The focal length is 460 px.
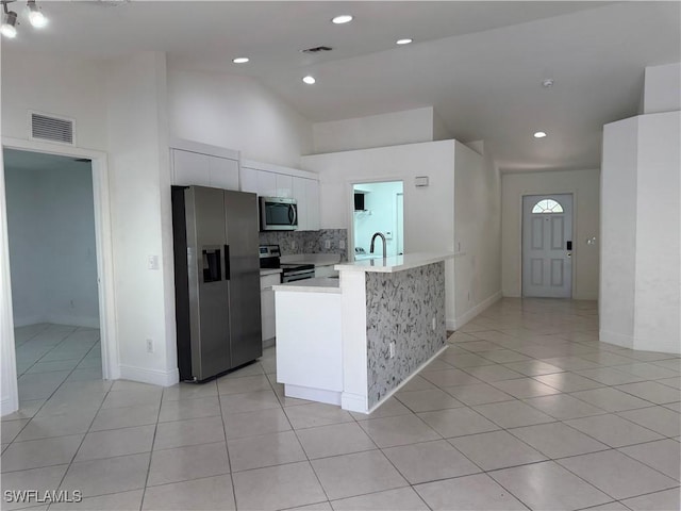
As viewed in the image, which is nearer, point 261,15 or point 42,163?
point 261,15

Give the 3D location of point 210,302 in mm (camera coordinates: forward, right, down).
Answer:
(4008, -1137, 413)

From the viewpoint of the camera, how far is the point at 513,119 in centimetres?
632

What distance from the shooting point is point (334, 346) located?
11.3 ft

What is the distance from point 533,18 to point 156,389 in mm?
4664

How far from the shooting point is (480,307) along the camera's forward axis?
716 cm

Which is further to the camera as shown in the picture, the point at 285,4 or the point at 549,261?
the point at 549,261

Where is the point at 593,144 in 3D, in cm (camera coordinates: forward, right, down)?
(698, 384, -169)

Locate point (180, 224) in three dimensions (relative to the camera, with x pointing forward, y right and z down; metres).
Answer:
(3.94, -1.37, -0.27)

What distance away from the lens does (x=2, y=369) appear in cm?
339

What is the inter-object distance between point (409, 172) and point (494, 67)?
155 cm

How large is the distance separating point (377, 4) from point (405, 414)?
2976mm

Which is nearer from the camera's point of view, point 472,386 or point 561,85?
point 472,386

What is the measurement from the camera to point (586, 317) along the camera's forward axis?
22.0ft

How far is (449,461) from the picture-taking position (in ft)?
8.56

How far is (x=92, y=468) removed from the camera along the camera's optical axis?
2590 mm

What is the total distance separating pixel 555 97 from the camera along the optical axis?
5570 millimetres

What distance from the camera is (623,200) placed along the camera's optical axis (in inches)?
194

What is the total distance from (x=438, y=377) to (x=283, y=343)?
4.77 feet

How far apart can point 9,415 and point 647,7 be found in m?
6.10

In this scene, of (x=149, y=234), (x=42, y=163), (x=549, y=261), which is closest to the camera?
(x=149, y=234)

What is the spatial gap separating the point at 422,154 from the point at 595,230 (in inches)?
172

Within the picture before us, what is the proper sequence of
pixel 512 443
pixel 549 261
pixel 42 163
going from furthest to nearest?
pixel 549 261, pixel 42 163, pixel 512 443
